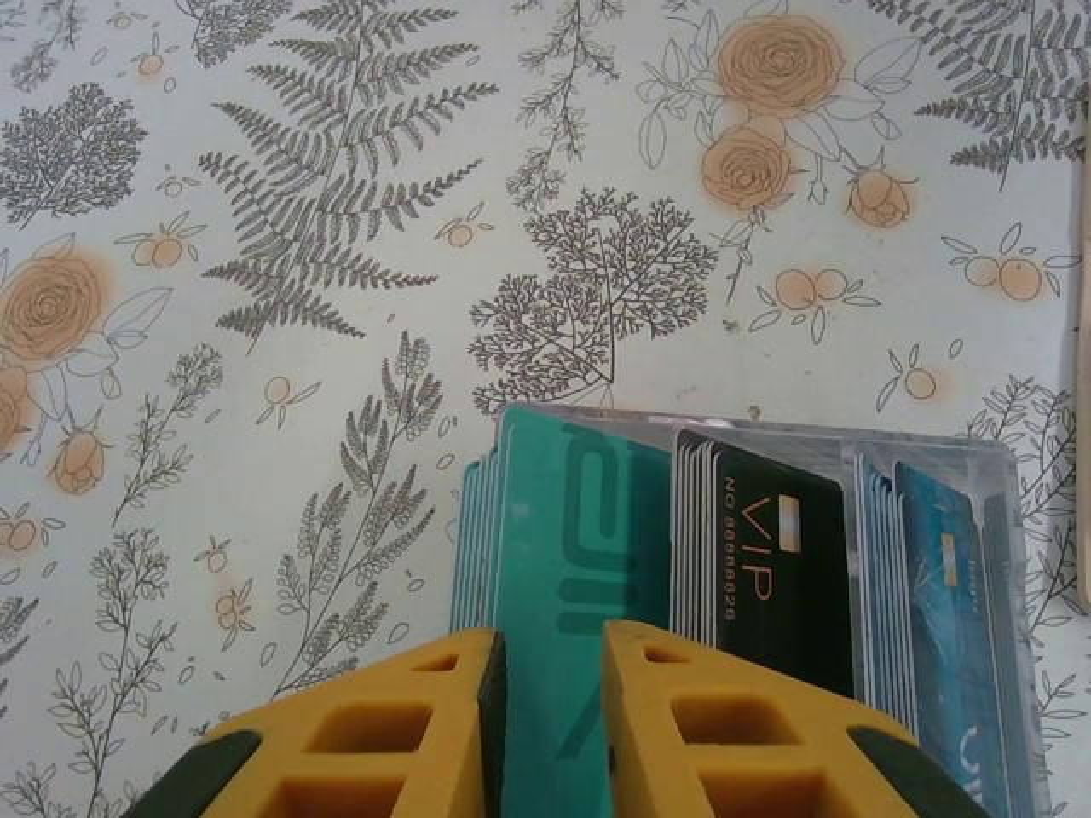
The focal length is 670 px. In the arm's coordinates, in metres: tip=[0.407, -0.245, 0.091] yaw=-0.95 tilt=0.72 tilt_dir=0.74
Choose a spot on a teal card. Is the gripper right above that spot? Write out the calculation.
Teal card: pixel (563, 564)
Spot straight below the gripper: (567, 647)
Error right in the image ≈ 0.000 m
Error up in the image ≈ 0.015 m
Image right, in the arm's axes = (cos(yaw), sin(yaw)) = (cos(-0.95), sin(-0.95)) = (0.582, -0.813)
Image up, in the arm's axes = (-sin(yaw), cos(yaw)) = (0.813, 0.582)
Move = error right × image right + error up × image up = 0.000 × (0.582, -0.813) + 0.015 × (0.813, 0.582) = (0.012, 0.009) m
Target = tip + move = (0.407, -0.245) + (0.012, 0.009) = (0.419, -0.236) m
Length of the move = √(0.012² + 0.009²) = 0.015 m
Lined up (within 0.02 m)? 0.015 < 0.02, so yes
